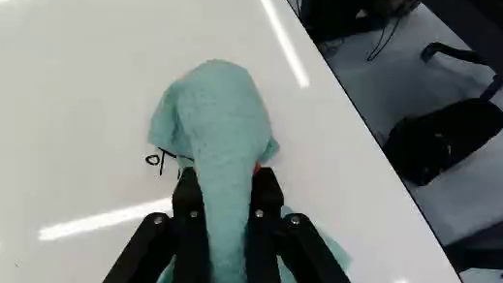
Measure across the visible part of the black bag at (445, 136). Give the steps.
Actual span ~ 19.6 cm
Endpoints: (430, 113), (462, 160)
Span in pixels = sqrt((462 - 430)**2 + (160 - 113)**2) = 57 px
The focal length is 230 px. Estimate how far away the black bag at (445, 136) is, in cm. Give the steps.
Distance = focal length * actual span / span in pixels = 230 * 19.6 / 57 = 79.1 cm
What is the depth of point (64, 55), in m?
0.287
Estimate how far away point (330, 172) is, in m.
0.210
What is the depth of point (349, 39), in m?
1.302
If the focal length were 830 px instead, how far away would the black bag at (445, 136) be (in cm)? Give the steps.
Distance = focal length * actual span / span in pixels = 830 * 19.6 / 57 = 285.4 cm
